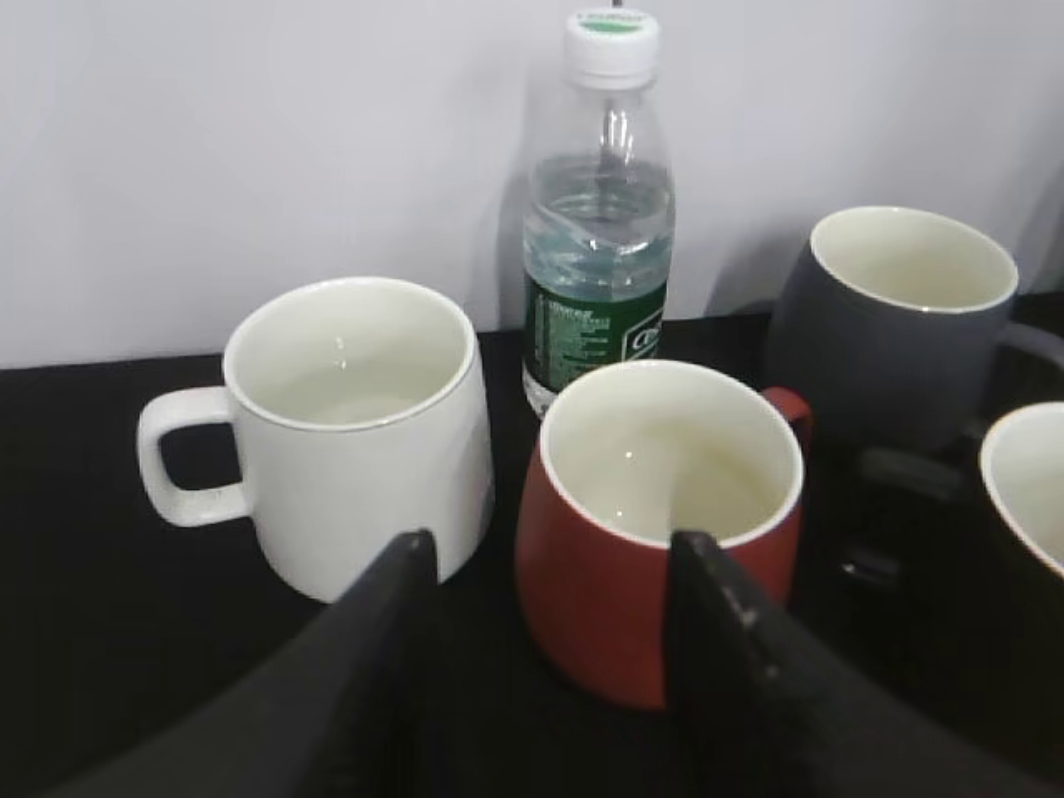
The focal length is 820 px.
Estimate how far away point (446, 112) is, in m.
0.325
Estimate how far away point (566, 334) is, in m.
0.299
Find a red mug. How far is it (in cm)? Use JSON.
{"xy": [657, 516], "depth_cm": 27.1}
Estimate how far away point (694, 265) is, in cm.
38.9
